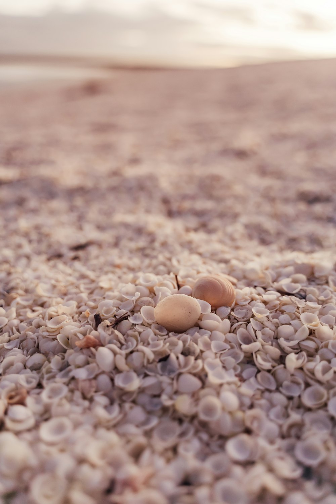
camera to the orange-tinted shell at 214,291 distance pls
Answer in millimetres.
=> Around 231 mm.
How far into the scene is pixel 54,292, counting from the camera in millimetres?
=> Around 262 mm.
depth of pixel 121,325
Answer in millimetres.
=> Around 223 mm.
How far is pixel 250,330 from where the picture was taken in millimetres?
=> Around 221 mm.
For this image, determine the depth of pixel 166,307. Answer in millimetres.
=> Around 216 mm.
How far does pixel 121,325 sit from the orange-tinted shell at 214,291 in millimetres?
=> Around 46 mm.
